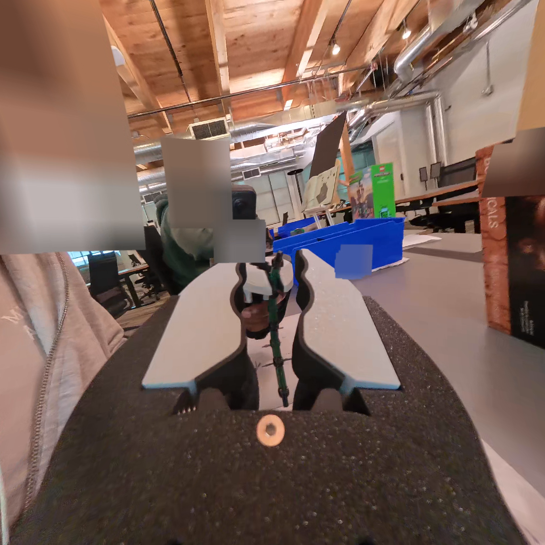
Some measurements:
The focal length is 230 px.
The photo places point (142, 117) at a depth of 4.39 m.
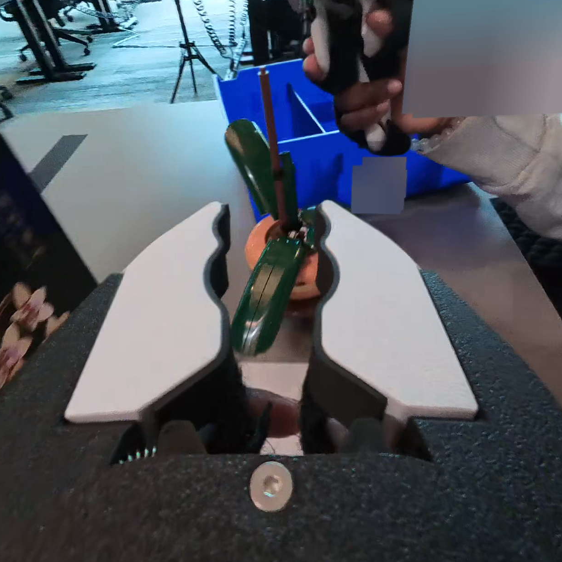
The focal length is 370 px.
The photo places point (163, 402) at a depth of 0.07 m.
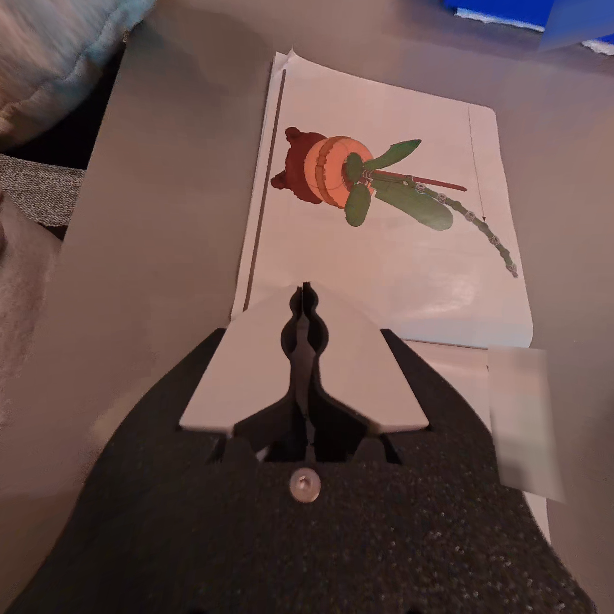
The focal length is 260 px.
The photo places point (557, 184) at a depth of 0.20 m.
